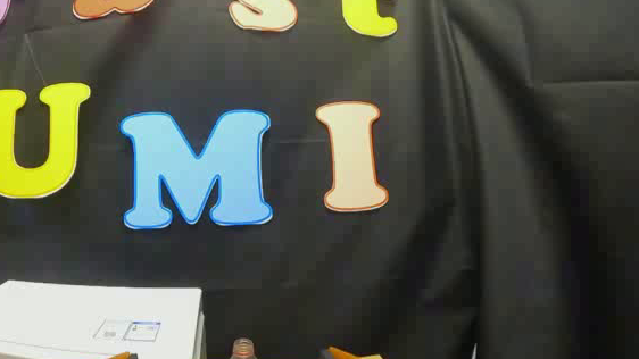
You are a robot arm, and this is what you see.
What is the Euclidean distance between the surface at (x=26, y=332) and the surface at (x=388, y=115)? Answer in cm. Just the number.
91.9
farther from camera: the surface at (x=26, y=332) or the surface at (x=308, y=216)?
surface at (x=308, y=216)
How far is the surface at (x=194, y=181) from me, looking through this camera? Answer in cm. Just the number.
78.2
For the log: distance between the surface at (x=308, y=216) and the surface at (x=259, y=81)? Answer in cm. Just the number.
38.4
Depth reading at the surface at (x=259, y=81)? Answer in cm. Just the number.
84.1
